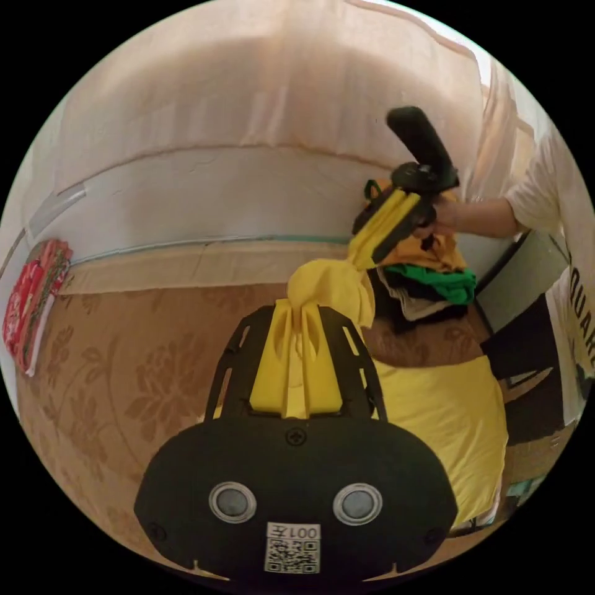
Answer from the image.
### Locate the wall with one point.
column 217, row 192

